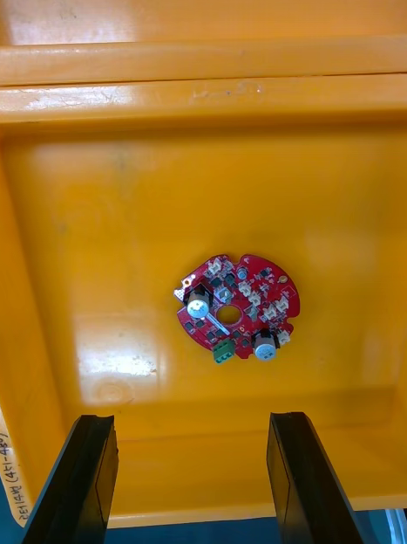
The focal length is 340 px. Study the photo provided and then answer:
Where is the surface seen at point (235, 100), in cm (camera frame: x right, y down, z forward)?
(1.5, -7.9, 15.5)

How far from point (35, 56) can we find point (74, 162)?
80mm

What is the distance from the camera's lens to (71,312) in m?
0.262

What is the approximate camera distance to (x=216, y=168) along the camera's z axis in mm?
226

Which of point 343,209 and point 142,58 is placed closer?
point 142,58

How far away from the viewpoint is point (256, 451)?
0.306 m

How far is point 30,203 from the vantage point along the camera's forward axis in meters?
0.228

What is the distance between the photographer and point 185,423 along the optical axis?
313mm

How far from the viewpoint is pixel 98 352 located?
27.8 centimetres

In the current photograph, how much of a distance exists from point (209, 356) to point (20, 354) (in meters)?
0.143

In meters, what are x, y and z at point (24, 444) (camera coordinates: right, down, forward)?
(-0.126, 0.122, 0.240)

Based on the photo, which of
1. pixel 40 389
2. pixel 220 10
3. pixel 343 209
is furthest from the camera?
pixel 40 389

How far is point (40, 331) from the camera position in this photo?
264mm

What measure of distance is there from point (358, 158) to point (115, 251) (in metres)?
0.179

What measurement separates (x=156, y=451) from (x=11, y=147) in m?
0.271

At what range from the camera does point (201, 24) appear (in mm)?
195

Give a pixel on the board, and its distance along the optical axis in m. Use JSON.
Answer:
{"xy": [237, 307], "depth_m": 0.259}

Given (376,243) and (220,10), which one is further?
(376,243)
